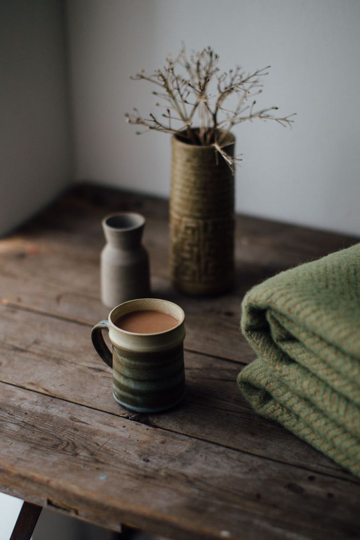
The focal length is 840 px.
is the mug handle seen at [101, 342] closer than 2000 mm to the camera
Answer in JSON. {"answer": true}
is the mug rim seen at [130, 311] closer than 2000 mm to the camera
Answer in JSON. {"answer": true}
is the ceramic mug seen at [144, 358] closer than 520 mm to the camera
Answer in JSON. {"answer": false}
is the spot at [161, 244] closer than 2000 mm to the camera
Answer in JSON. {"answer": true}
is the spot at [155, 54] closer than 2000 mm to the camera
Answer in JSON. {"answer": true}
